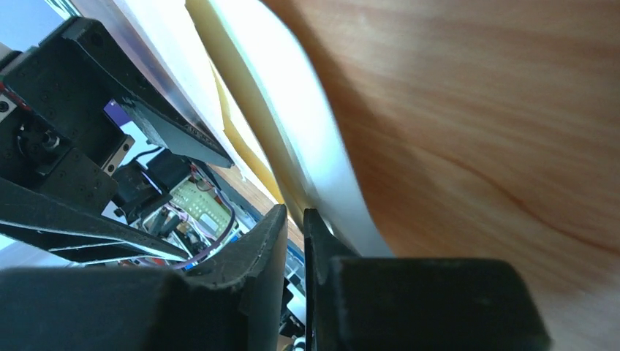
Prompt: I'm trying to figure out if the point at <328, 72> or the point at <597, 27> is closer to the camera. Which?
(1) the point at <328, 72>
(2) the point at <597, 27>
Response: (2)

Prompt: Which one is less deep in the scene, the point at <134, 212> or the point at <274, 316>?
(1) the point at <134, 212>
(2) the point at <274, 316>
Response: (2)

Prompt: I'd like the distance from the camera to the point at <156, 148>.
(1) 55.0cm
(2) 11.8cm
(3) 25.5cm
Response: (1)

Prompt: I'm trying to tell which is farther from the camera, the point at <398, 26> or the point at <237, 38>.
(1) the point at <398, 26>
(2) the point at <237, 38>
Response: (2)

